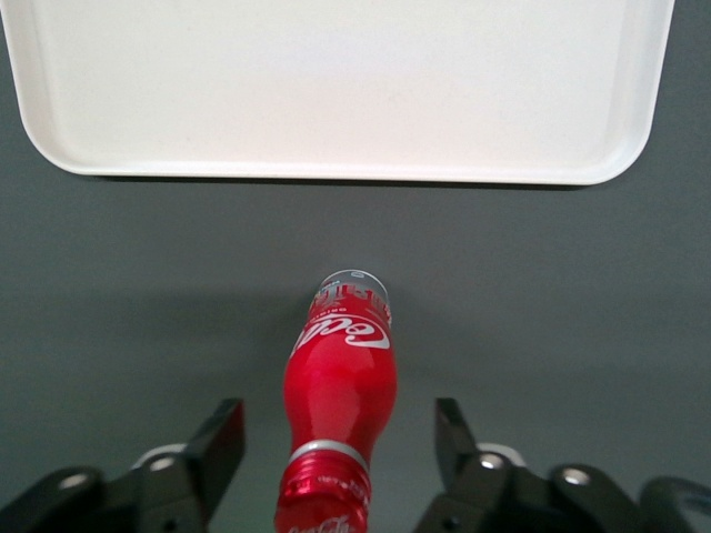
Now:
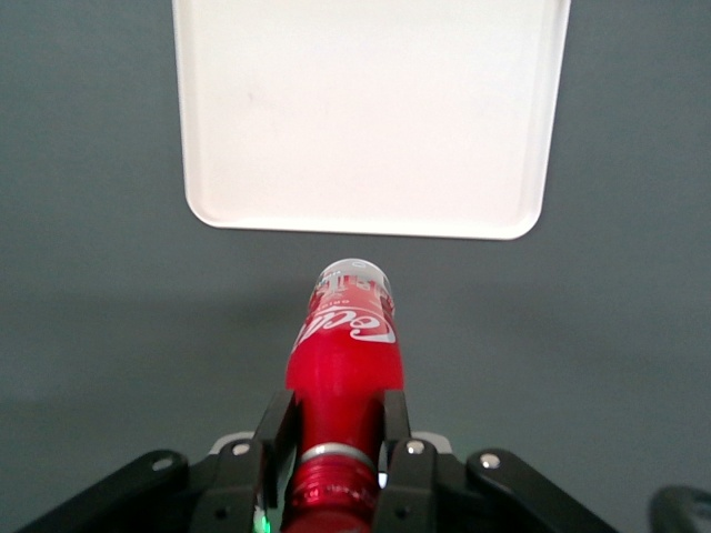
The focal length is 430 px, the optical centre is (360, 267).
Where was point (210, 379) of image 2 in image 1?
[97, 431]
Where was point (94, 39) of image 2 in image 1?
out of view
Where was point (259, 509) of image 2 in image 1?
on the gripper
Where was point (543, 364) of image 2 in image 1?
[639, 397]
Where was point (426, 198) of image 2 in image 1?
[445, 115]
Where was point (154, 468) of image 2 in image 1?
on the gripper
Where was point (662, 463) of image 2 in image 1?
out of view
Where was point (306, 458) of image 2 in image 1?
moved
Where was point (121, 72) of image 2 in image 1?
out of view
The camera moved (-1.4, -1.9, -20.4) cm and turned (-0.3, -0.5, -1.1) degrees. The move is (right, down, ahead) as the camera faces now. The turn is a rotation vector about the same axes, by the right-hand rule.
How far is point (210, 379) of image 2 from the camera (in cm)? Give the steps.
Match in image 1: (97, 431)
Lens distortion: small
With the camera's turn undone = (97, 431) rotated by (0.3, 0.5, 1.1) degrees = (100, 423)
Disparity in x = 100 - 210 = -110 px
Pixels from centre = 100 - 360 = -260 px
Depth = (focal length · move right - pixels from centre · move ahead) / disparity = (430 · (-1.4) - (-260) · (-20.4)) / (-110) = (-602 - 5304) / (-110) = -5906 / (-110) = 53.7 cm
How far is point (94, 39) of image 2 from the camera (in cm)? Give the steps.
Match in image 1: out of view, so can't triangulate
Estimated depth ≈ 43.0 cm
